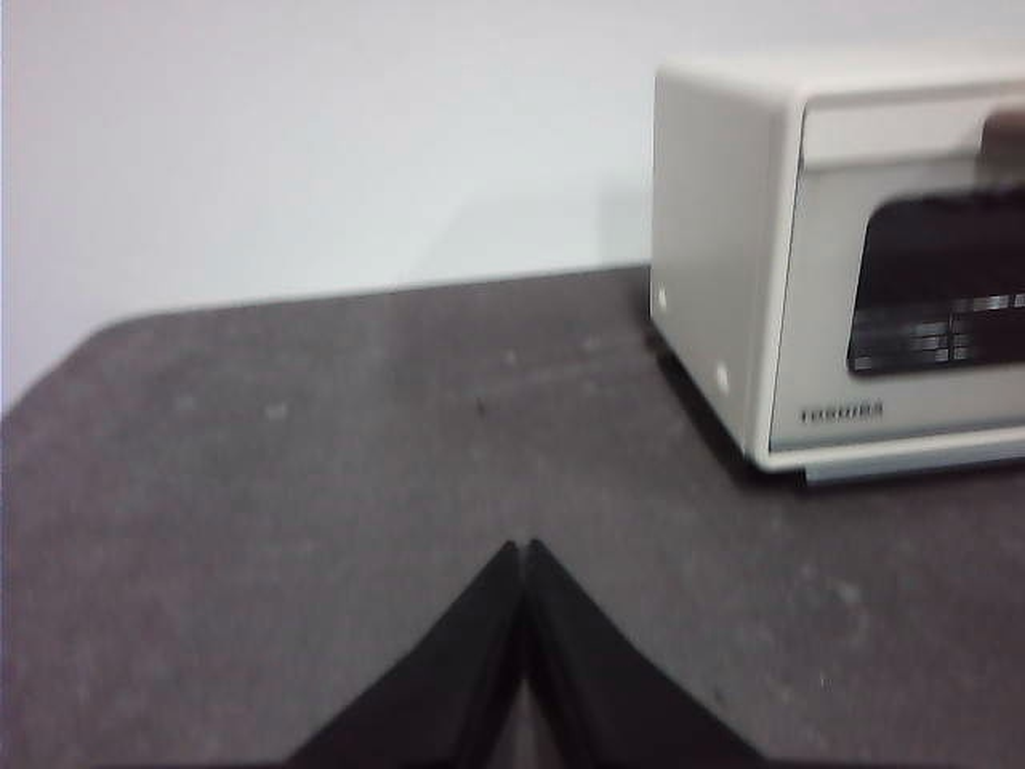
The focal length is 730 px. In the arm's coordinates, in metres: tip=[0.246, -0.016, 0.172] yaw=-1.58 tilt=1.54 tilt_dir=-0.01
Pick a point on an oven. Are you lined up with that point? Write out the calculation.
Oven: pixel (833, 255)
Spot straight below the gripper: below the picture
Gap right in the picture: about 0.132 m
Gap up in the picture: about 0.207 m
Picture right, in the arm's axes = (cos(yaw), sin(yaw)) = (cos(-1.58), sin(-1.58)) = (-0.009, -1.000)
Picture up, in the arm's axes = (-sin(yaw), cos(yaw)) = (1.000, -0.009)
Move = gap right * picture right + gap up * picture up = 0.132 * (-0.009, -1.000) + 0.207 * (1.000, -0.009) = (0.206, -0.134) m
New position = tip + move = (0.246, -0.016) + (0.206, -0.134) = (0.452, -0.150) m
Length of the move = sqrt(0.206^2 + (-0.134)^2) = 0.246 m
Lined up (within 0.02 m)? 0.246 >= 0.02, so no
